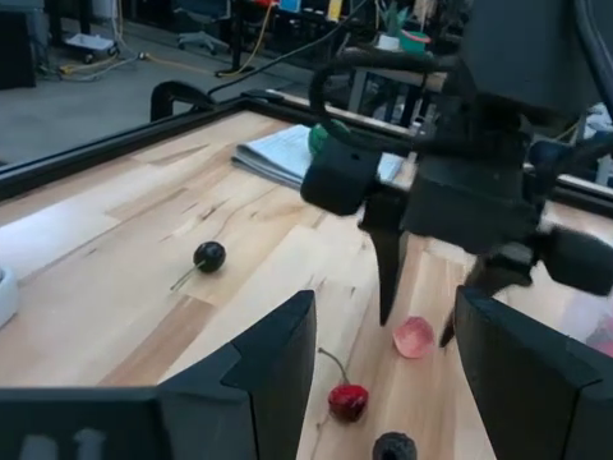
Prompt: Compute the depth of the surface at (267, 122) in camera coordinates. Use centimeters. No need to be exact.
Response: 70

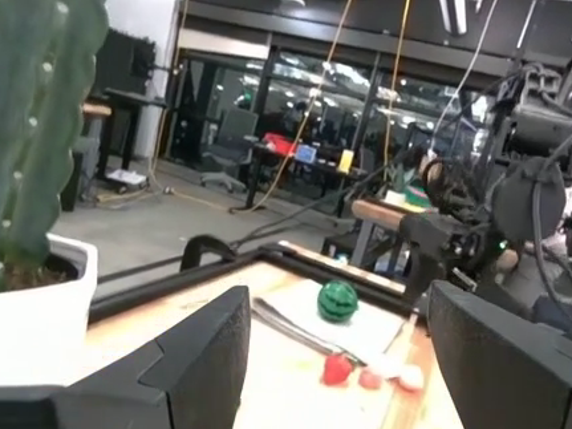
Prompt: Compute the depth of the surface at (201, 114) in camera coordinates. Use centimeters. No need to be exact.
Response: 516

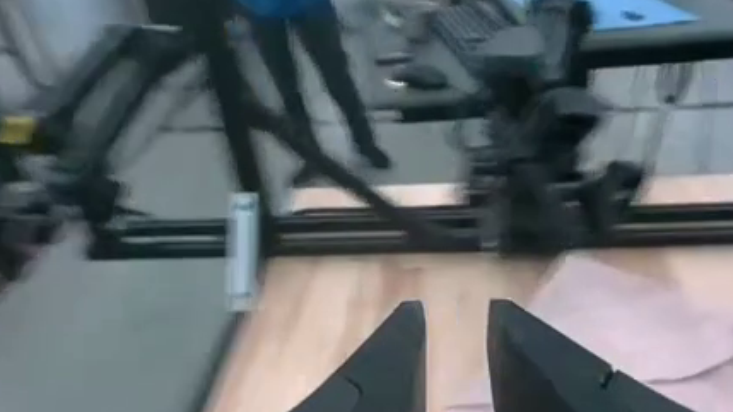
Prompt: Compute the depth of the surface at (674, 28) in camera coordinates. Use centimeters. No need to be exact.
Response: 105

